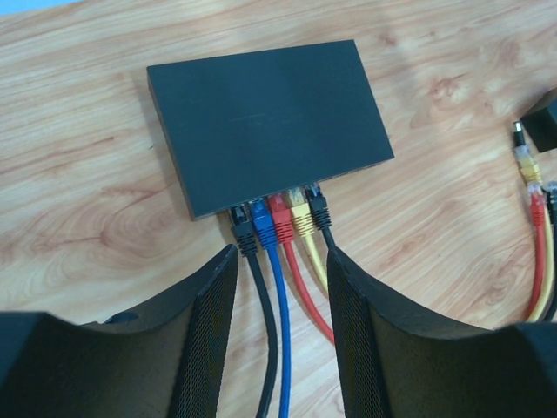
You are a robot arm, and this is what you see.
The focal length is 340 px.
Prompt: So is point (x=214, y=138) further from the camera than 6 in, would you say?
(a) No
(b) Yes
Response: b

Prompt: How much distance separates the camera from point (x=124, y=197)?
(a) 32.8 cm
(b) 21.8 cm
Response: b

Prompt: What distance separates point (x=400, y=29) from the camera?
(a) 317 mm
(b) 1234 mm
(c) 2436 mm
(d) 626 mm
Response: a

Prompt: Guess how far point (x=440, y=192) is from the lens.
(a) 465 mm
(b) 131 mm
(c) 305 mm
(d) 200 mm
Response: c

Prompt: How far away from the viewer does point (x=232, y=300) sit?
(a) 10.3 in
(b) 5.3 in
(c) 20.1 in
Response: b

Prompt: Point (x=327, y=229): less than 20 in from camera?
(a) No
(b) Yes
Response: b

